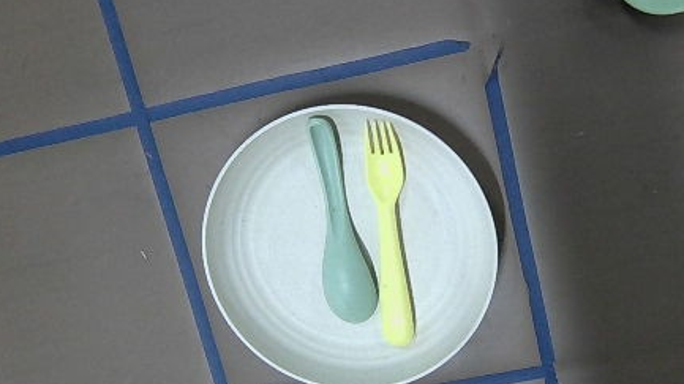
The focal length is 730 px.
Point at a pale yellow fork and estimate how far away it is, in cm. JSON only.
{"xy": [386, 166], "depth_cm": 49.1}
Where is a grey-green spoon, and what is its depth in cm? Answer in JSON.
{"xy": [346, 278], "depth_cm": 50.8}
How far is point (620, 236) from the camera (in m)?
0.50
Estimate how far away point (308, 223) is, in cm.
51.5
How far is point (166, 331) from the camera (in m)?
0.54
